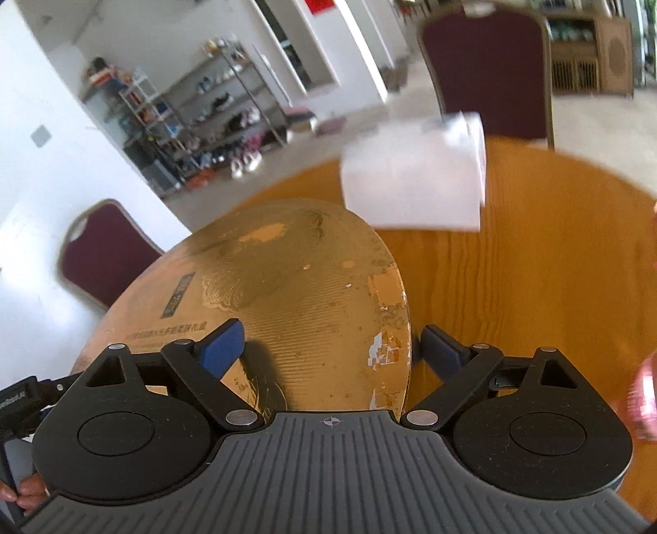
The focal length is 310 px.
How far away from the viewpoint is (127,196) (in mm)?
1239

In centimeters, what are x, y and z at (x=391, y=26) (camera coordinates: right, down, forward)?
(62.3, -264.1, 264.4)

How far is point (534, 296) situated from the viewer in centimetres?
21.1

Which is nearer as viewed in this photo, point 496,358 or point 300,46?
point 496,358

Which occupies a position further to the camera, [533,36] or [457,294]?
[533,36]

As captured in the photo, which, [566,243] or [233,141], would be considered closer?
[566,243]

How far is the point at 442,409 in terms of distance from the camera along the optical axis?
61 millimetres

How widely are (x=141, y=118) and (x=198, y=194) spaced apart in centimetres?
130.5

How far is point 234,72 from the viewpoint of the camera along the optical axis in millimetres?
2391

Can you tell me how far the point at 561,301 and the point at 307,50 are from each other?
9.753 feet

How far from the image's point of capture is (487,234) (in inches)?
10.48

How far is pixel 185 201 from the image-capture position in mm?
3120

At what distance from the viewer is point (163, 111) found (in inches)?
110.02

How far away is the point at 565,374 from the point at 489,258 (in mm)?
200

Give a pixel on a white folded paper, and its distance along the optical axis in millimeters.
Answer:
(414, 185), 290 millimeters

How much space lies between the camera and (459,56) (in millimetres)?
659

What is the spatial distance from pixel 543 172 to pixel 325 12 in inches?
108.56

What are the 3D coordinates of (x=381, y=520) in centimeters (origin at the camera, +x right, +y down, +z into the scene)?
(0.7, 4.0, 3.4)
